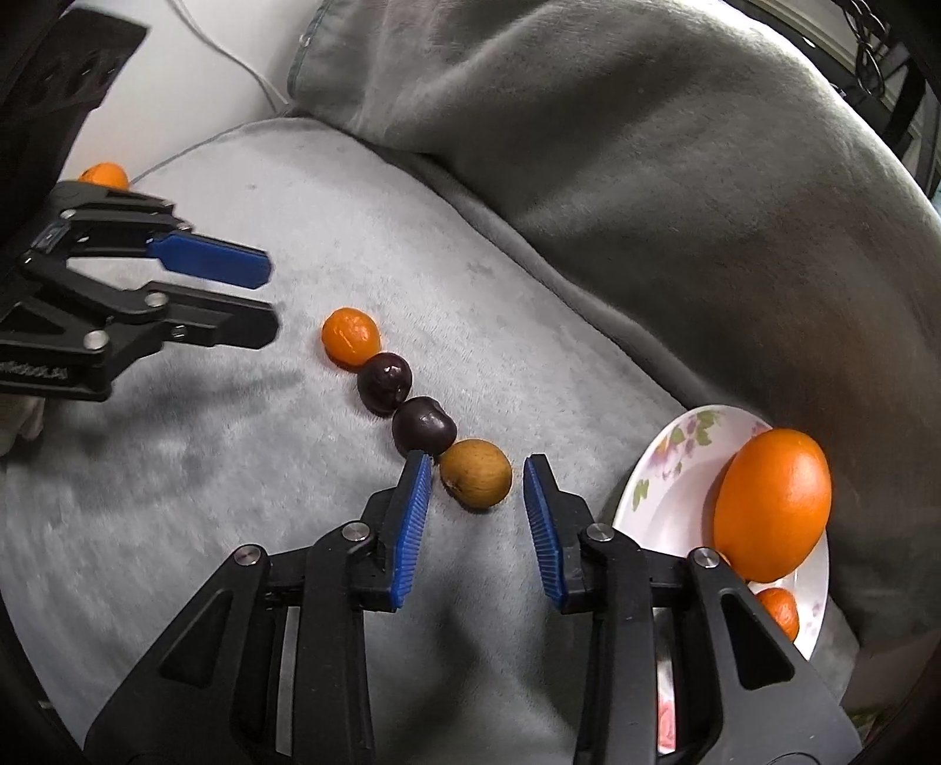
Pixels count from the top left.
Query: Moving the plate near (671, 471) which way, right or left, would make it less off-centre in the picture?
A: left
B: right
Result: A
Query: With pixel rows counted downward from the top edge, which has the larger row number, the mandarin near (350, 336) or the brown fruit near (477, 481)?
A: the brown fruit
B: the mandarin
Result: A
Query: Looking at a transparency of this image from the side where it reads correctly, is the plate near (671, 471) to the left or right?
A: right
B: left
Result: A
